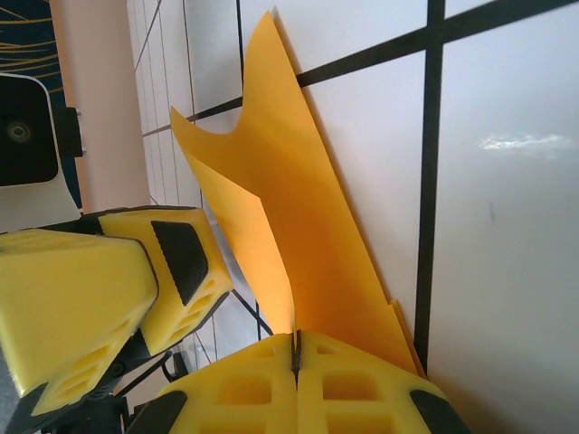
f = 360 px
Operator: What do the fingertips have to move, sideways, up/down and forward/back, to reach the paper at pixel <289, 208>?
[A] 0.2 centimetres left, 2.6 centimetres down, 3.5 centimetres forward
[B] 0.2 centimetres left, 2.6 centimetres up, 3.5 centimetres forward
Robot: [B] 0.2 centimetres left, 2.6 centimetres up, 3.5 centimetres forward
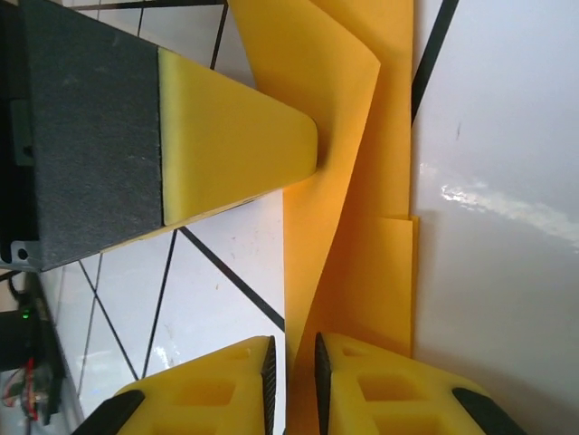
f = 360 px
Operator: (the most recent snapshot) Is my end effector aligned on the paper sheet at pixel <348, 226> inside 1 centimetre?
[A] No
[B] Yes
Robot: [A] No
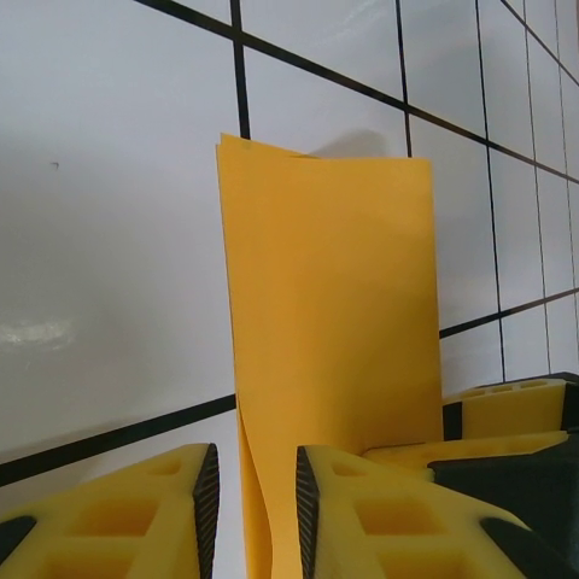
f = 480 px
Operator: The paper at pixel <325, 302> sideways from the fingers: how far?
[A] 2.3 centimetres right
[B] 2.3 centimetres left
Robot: [A] 2.3 centimetres right
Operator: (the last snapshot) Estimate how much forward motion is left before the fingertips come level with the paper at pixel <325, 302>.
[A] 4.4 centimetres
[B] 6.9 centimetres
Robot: [B] 6.9 centimetres
